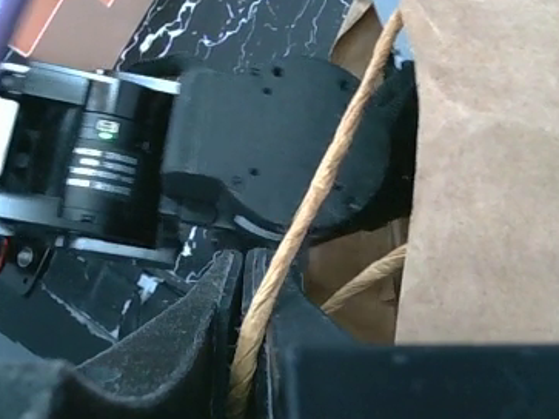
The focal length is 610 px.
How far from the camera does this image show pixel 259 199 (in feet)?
0.591

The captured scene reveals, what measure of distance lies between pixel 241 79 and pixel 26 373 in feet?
0.534

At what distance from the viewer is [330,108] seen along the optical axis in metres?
0.191

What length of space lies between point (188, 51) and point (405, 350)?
56.7 cm

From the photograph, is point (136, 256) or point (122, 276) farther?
point (122, 276)

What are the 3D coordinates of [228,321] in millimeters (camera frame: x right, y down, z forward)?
(-8, 18, 100)

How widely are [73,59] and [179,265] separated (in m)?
0.229

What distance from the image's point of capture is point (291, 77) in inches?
7.53

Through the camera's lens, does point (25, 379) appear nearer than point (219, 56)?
Yes

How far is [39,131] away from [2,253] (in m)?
0.421

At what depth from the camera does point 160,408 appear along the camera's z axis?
0.044 metres

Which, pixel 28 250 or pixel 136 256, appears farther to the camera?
pixel 28 250

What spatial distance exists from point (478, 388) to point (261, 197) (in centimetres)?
14.8

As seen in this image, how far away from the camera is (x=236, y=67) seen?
541 millimetres

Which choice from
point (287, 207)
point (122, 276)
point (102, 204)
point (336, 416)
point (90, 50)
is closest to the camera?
point (336, 416)

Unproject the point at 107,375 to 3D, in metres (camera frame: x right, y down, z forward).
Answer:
(-0.009, 0.009, 0.033)

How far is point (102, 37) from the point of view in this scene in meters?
0.587

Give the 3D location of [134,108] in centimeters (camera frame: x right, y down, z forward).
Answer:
(-5.9, -4.1, 24.6)

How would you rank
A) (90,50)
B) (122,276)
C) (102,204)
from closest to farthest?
(102,204), (122,276), (90,50)

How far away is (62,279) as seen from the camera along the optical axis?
0.577m

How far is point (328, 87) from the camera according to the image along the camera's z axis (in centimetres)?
19.3

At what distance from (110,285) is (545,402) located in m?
0.545

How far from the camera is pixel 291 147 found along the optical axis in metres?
0.186
